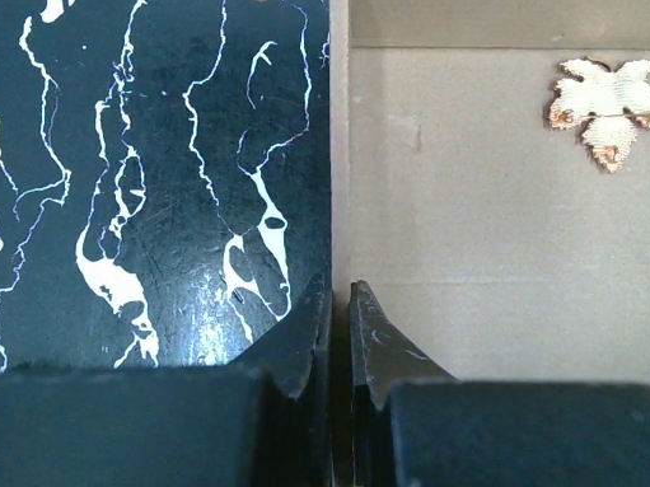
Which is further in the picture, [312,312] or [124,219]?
[124,219]

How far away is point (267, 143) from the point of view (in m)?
0.189

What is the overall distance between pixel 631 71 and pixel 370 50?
3.95 inches

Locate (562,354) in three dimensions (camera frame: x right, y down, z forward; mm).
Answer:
(89, 41, 182)

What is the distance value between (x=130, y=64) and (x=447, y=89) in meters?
0.122

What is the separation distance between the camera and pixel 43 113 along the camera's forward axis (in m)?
0.191

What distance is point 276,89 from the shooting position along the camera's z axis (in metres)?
0.190

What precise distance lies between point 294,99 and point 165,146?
52 mm

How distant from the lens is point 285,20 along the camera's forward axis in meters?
0.192

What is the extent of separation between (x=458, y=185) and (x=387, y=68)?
0.173 ft

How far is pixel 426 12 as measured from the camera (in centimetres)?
16.7

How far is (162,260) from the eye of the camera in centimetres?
18.8

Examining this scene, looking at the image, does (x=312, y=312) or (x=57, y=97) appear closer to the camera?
(x=312, y=312)

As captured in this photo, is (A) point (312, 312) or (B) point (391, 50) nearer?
(A) point (312, 312)

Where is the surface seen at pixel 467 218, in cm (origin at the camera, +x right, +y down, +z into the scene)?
(5.4, -1.0, 18.4)

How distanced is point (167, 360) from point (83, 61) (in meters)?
0.118

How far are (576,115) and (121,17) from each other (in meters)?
0.179

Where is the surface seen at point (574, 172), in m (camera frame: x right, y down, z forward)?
(0.095, -0.027, 0.182)

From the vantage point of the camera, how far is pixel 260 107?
0.624ft

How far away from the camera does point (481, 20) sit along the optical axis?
0.170 meters

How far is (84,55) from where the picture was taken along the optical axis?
0.192 meters
